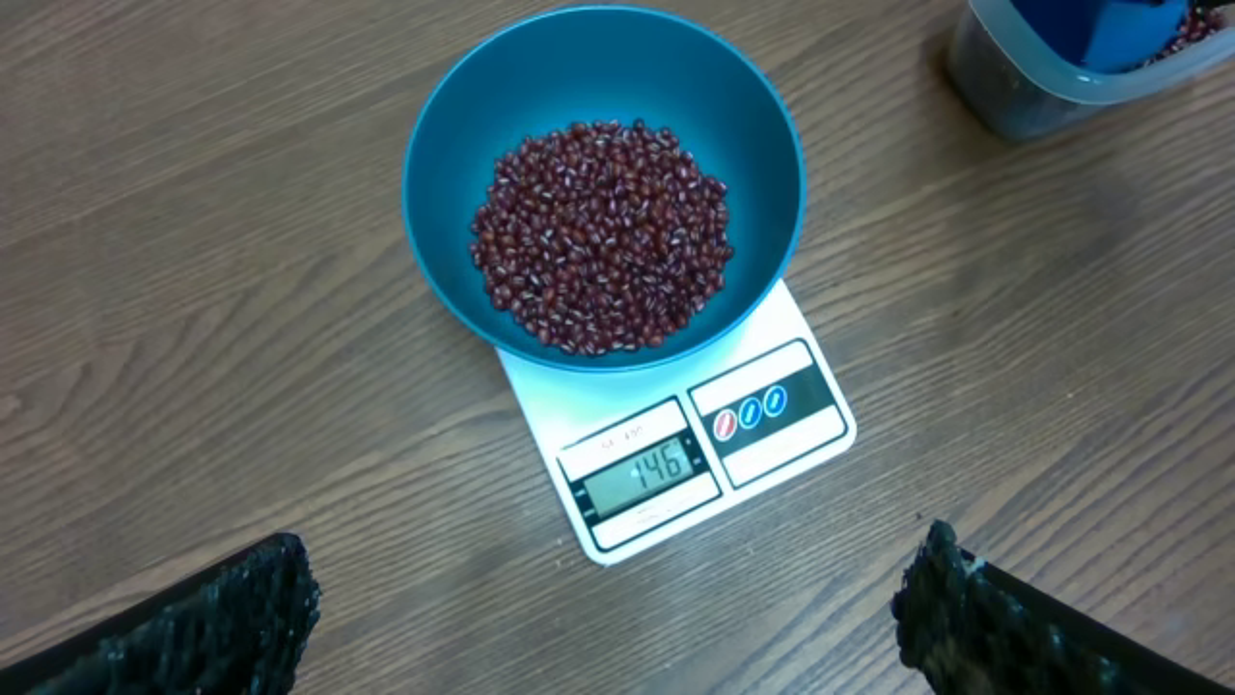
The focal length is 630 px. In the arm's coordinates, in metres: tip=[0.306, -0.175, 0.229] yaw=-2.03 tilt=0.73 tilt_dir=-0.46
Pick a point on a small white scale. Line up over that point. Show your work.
Small white scale: at (782, 410)
Going straight down, the gripper lands at: (613, 540)
Error right in the image ~ 0.086 m
Error up in the image ~ 0.066 m
Image right, in the arm's axes = (cos(yaw), sin(yaw)) = (cos(-2.03), sin(-2.03)) = (-0.443, -0.896)
Image up, in the arm's axes = (-sin(yaw), cos(yaw)) = (0.896, -0.443)
Move = error right * image right + error up * image up = 0.086 * (-0.443, -0.896) + 0.066 * (0.896, -0.443) = (0.021, -0.106) m
Goal = tip + move = (0.306, -0.175) + (0.021, -0.106) = (0.327, -0.281) m
Length of the move = sqrt(0.021**2 + (-0.106)**2) = 0.108 m
Lined up before the move (within 0.02 m)? 0.108 >= 0.02, so no
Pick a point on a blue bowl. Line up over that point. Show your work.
Blue bowl: at (439, 184)
Going straight down, the gripper lands at: (613, 540)
Error right in the image ~ -0.082 m
Error up in the image ~ 0.157 m
Image right, in the arm's axes = (cos(yaw), sin(yaw)) = (cos(-2.03), sin(-2.03)) = (-0.443, -0.896)
Image up, in the arm's axes = (-sin(yaw), cos(yaw)) = (0.896, -0.443)
Move = error right * image right + error up * image up = -0.082 * (-0.443, -0.896) + 0.157 * (0.896, -0.443) = (0.177, 0.004) m
Goal = tip + move = (0.306, -0.175) + (0.177, 0.004) = (0.483, -0.171) m
Length of the move = sqrt(0.177**2 + 0.004**2) = 0.177 m
Lined up before the move (within 0.02 m)? 0.177 >= 0.02, so no
